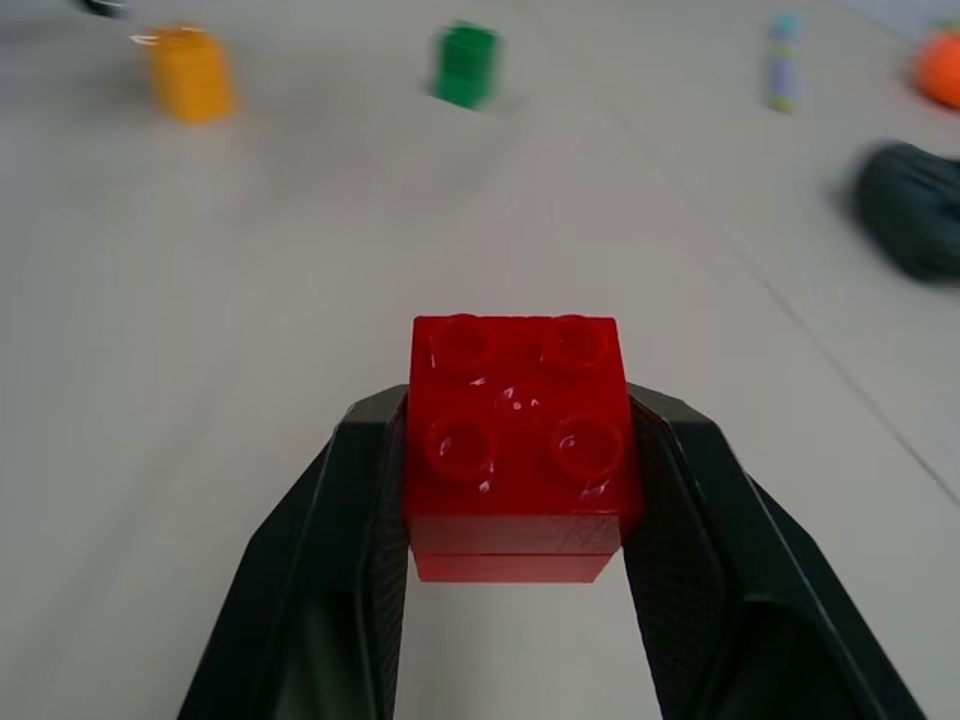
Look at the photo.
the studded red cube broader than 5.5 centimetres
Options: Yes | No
No
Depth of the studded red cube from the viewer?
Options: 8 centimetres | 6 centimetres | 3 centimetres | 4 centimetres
8 centimetres
